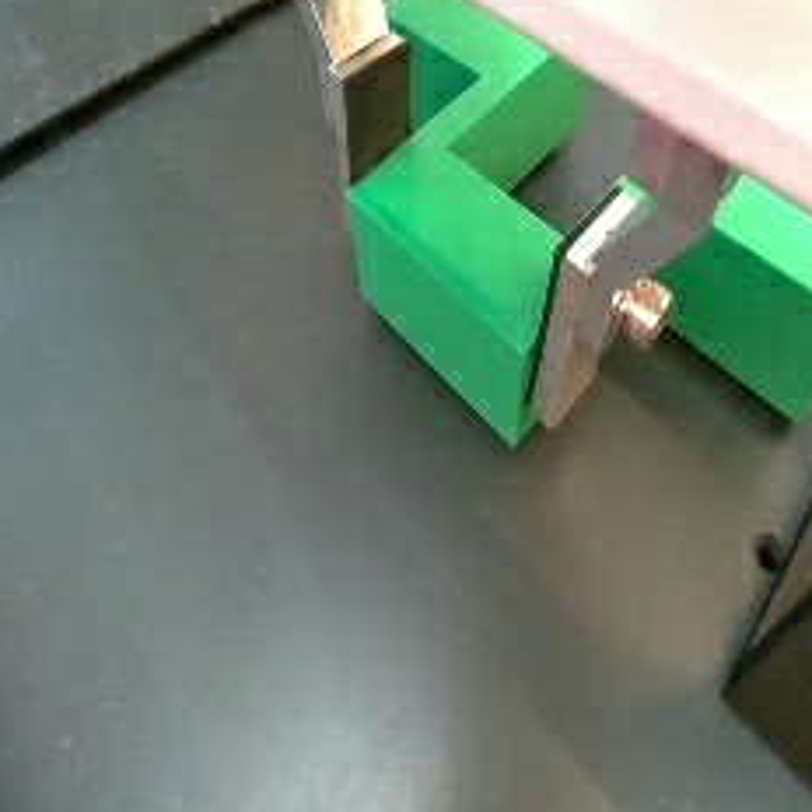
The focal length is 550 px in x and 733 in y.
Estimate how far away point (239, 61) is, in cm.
24.8
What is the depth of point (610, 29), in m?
0.069
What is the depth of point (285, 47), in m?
0.252
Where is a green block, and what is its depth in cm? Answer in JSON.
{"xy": [456, 267], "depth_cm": 14.2}
